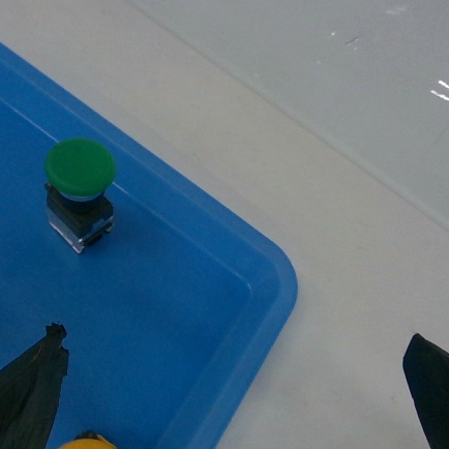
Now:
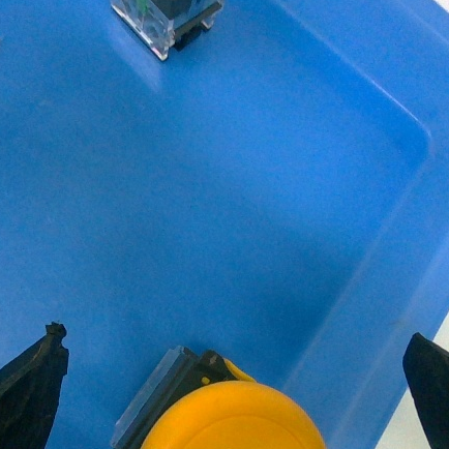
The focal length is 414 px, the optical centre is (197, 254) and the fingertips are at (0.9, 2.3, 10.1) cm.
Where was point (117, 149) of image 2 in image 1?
[49, 308]
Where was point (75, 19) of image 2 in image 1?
[27, 233]
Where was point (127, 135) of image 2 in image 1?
[56, 299]
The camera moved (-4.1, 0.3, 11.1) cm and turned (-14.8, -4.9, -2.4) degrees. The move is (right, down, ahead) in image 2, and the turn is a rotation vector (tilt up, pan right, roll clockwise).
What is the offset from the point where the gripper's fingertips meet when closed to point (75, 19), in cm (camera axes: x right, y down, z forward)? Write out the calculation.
In image 1: (27, 233)
Lens distortion: small
With the camera's turn undone = (27, 233) rotated by (14.8, 4.9, 2.4) degrees = (63, 118)
Disparity in y = 118 - 19 = 99 px
Pixels from centre = 118 - 254 = -136 px
Depth = (focal length * move down - pixels from centre * move ahead) / disparity = (414 * 0.3 - (-136) * 11.1) / 99 = (124.2 - (-1509.6)) / 99 = 1633.8 / 99 = 16.5 cm
Right of the camera = (x - centre x) * depth / focal length = (75 - 197) * 16.5 / 414 = -4.9 cm
Down from the camera = (y - centre y) * depth / focal length = (19 - 254) * 16.5 / 414 = -9.4 cm
Offset = (right, down, depth) - fingertips = (-4.9, -9.4, 16.5) - (0.9, 2.3, 10.1) = (-5.8, -11.7, 6.4) cm
Between the fingers? no
